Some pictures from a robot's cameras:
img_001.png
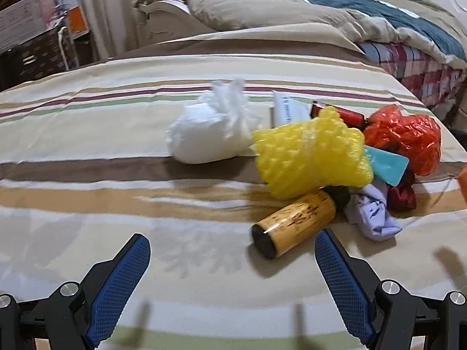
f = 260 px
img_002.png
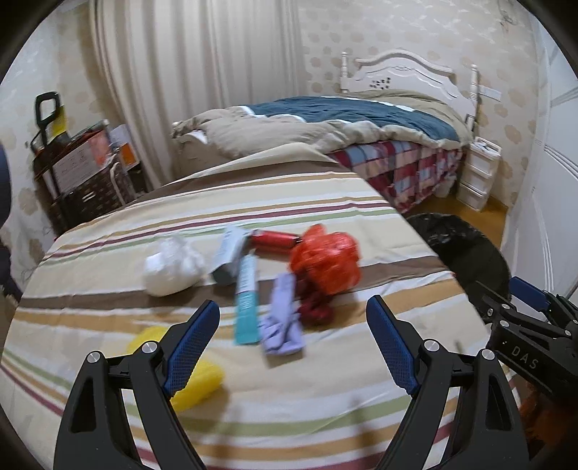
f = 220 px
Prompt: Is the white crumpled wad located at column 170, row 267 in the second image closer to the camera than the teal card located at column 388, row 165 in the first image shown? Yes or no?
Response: No.

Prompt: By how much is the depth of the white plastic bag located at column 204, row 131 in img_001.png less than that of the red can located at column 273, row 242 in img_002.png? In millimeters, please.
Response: 69 millimetres.

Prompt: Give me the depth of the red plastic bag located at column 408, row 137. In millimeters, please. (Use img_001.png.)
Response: ~160 millimetres.

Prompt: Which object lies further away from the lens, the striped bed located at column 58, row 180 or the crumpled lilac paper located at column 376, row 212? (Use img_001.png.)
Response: The striped bed.

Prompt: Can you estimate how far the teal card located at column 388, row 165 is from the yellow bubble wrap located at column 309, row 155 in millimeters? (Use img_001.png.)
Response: ~65 millimetres.

